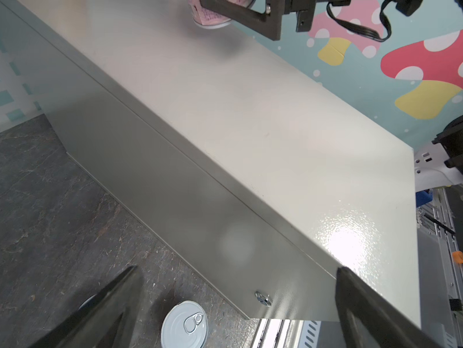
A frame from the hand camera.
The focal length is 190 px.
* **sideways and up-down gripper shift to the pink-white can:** Left by 2.6 cm and up by 12.5 cm
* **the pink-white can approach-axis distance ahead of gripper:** 17.1 cm
